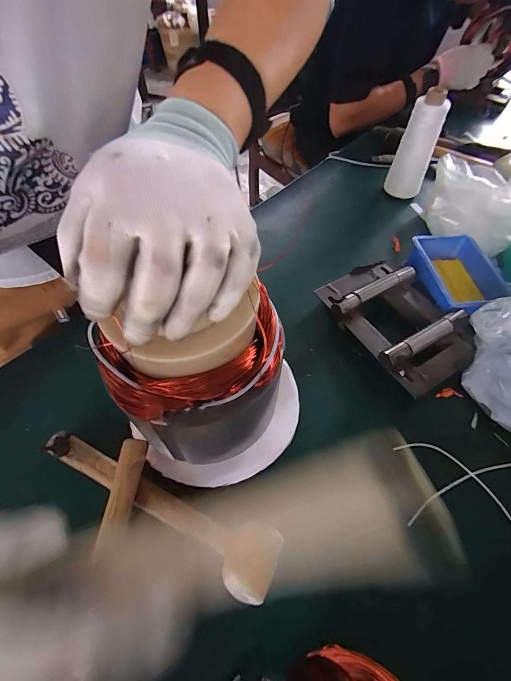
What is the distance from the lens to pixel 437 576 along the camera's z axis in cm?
46.7

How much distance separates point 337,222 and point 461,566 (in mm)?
683

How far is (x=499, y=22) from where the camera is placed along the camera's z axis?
2.575 ft

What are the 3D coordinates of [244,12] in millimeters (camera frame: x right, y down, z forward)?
(-9, -264, 258)

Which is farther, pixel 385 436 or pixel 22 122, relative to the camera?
pixel 22 122

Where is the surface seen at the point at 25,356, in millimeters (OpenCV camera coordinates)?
(-332, 23, 463)

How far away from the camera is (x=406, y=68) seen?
80.6 centimetres

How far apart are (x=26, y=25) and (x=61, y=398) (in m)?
0.436

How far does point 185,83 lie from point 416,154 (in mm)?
514

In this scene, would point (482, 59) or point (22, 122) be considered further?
point (482, 59)

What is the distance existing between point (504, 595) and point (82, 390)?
639 millimetres

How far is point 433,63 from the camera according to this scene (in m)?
0.790

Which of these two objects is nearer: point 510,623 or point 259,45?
point 259,45

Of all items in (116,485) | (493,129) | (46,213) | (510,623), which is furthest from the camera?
(493,129)

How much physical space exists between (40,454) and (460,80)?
1217 millimetres

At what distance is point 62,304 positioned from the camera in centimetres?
45.7

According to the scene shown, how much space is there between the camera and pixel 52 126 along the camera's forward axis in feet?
0.666

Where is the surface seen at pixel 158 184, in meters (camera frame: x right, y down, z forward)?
(-0.048, -0.077, 0.158)

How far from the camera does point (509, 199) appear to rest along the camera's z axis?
1.528ft

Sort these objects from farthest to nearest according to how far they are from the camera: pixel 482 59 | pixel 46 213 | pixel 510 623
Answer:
1. pixel 482 59
2. pixel 510 623
3. pixel 46 213

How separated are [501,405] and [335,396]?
7.45 inches

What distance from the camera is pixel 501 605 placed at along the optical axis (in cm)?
40.5

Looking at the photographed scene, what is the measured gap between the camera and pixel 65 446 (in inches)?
13.60
